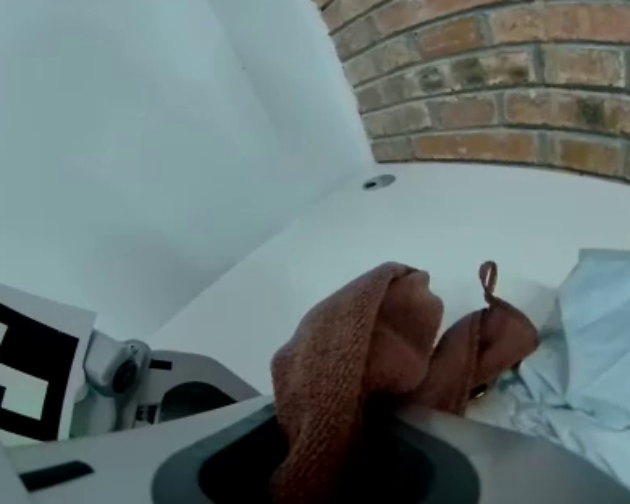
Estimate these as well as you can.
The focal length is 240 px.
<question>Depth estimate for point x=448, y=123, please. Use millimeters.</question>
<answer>I'd estimate 379 millimeters.</answer>
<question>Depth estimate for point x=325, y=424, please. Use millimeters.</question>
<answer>I'd estimate 65 millimeters.</answer>
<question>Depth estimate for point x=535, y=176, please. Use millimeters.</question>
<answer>I'd estimate 285 millimeters.</answer>
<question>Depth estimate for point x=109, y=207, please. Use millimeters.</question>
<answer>I'd estimate 346 millimeters.</answer>
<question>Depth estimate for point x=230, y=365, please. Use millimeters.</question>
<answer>I'd estimate 239 millimeters.</answer>
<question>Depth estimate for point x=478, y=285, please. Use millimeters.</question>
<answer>I'd estimate 195 millimeters.</answer>
